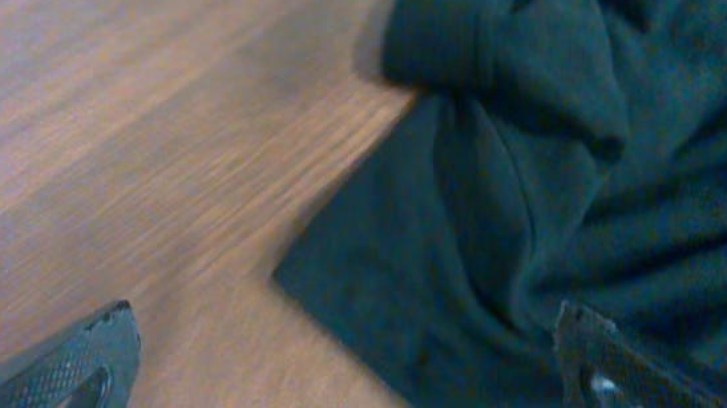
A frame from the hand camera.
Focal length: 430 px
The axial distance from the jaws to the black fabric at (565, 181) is 122 mm.
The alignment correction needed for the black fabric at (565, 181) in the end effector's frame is 109 mm to the right and 28 mm down.
